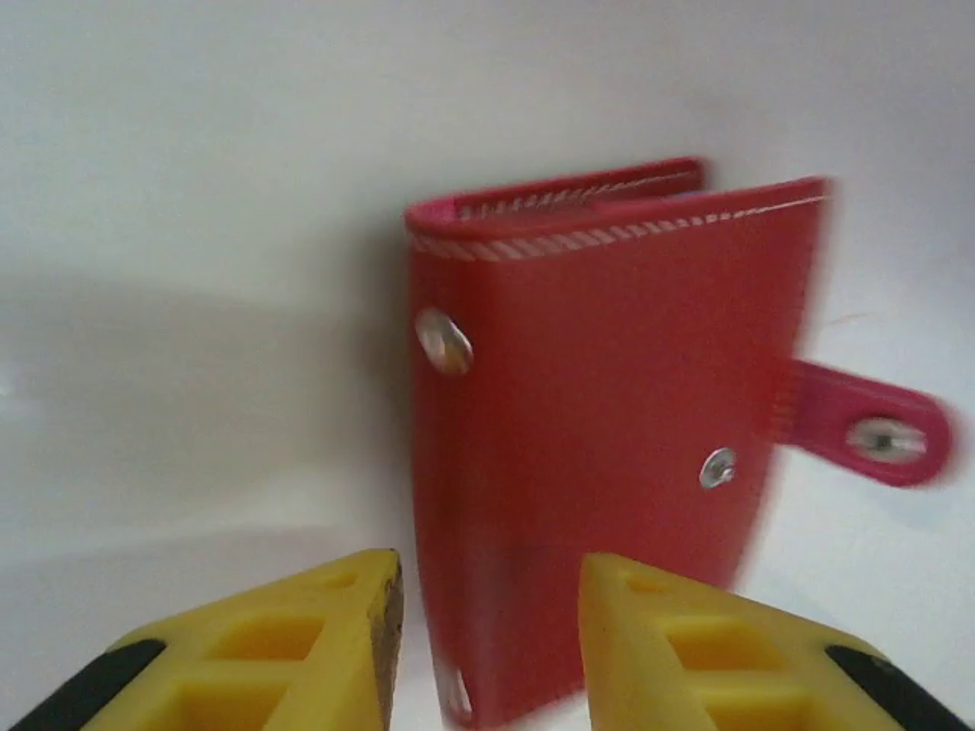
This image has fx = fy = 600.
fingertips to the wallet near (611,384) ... right 0.8 inches / up 1.0 inches / forward 0.7 inches
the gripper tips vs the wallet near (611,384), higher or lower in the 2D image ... lower
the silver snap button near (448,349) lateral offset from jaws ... left 0.3 inches
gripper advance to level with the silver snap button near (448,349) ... 0.4 inches
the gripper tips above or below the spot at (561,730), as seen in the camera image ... above
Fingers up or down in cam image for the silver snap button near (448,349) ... up
